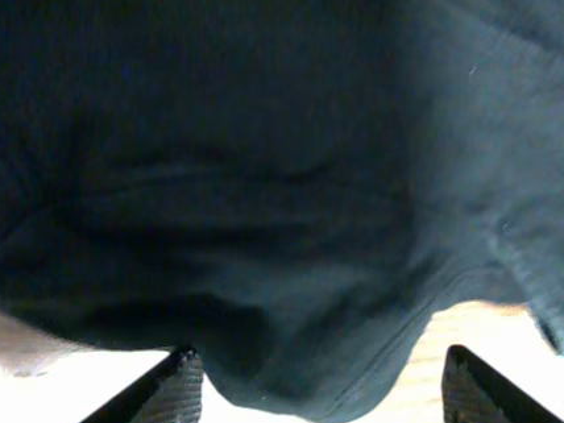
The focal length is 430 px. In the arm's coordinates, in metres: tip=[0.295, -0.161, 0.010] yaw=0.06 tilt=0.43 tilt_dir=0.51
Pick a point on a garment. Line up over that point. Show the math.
Garment: pixel (236, 169)
Spot straight below the gripper: (284, 329)
Gap right in the image ≈ -0.010 m
Gap up in the image ≈ 0.042 m
Image right, in the arm's axes = (cos(yaw), sin(yaw)) = (cos(0.06), sin(0.06)) = (0.998, 0.060)
Image up, in the arm's axes = (-sin(yaw), cos(yaw)) = (-0.060, 0.998)
Move = gap right × image right + gap up × image up = -0.010 × (0.998, 0.060) + 0.042 × (-0.060, 0.998) = (-0.013, 0.041) m
Target = tip + move = (0.295, -0.161) + (-0.013, 0.041) = (0.282, -0.120) m
Distance to move = √((-0.013)² + 0.041²) = 0.043 m
Lined up already (within 0.02 m)? 0.043 ≥ 0.02, so no
